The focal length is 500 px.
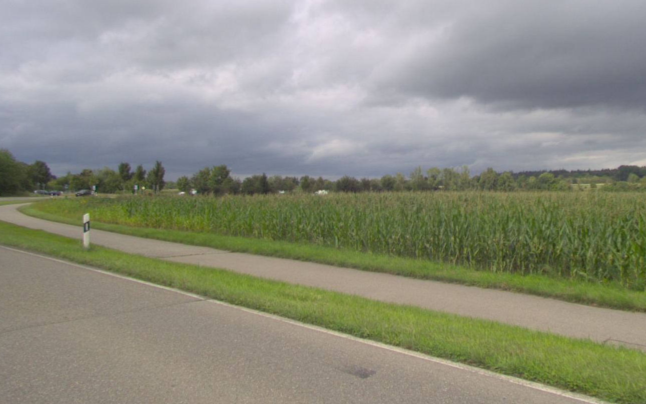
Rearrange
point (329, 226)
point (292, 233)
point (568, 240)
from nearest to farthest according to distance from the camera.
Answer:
point (568, 240) → point (329, 226) → point (292, 233)

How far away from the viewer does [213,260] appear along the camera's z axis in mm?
15278

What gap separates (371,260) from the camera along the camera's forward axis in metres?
13.6

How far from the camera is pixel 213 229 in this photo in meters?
24.0

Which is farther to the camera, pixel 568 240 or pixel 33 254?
pixel 33 254

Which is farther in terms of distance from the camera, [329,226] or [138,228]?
[138,228]

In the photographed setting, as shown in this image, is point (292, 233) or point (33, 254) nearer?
point (33, 254)

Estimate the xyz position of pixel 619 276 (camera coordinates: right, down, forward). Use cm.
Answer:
(686, 169, 1114)

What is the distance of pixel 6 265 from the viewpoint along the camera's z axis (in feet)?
37.9

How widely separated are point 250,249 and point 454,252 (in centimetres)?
699

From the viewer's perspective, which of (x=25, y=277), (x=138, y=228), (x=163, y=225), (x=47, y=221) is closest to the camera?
(x=25, y=277)

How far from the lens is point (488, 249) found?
1196 centimetres

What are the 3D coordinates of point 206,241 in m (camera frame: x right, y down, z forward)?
(-4.36, 1.41, 19.35)

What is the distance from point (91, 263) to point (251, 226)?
850 cm

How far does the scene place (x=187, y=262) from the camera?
1459cm

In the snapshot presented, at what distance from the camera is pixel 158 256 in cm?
1612

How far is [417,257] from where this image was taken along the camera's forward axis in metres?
14.5

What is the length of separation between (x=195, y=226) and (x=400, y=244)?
11167 millimetres

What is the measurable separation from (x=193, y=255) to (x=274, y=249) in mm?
2733

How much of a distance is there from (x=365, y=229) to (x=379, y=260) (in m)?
3.74

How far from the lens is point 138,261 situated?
13.9 meters

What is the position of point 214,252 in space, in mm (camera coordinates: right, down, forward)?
(-3665, 1664, 17535)

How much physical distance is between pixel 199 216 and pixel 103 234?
4.91 meters
